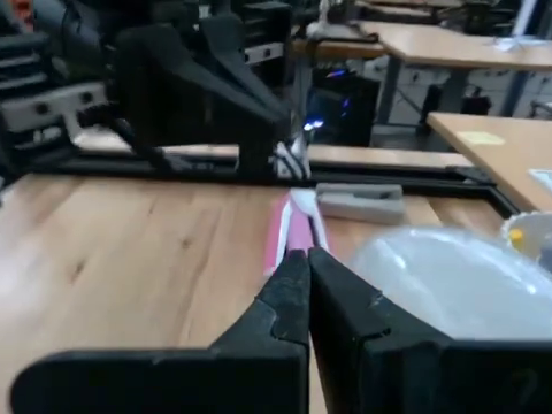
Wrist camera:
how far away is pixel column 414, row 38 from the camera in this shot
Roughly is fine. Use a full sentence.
The depth of pixel column 414, row 38 is 219 centimeters.
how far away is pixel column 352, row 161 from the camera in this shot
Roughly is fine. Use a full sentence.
The depth of pixel column 352, row 161 is 66 centimeters.
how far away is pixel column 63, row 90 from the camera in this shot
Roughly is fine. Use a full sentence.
The depth of pixel column 63, row 90 is 16 centimeters.
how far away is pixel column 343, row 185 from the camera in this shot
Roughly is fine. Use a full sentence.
The depth of pixel column 343, row 185 is 53 centimeters.
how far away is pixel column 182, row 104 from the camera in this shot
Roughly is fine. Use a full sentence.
The depth of pixel column 182, row 104 is 17 centimeters.
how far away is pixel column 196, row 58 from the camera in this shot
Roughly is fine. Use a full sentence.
The depth of pixel column 196, row 58 is 19 centimeters.
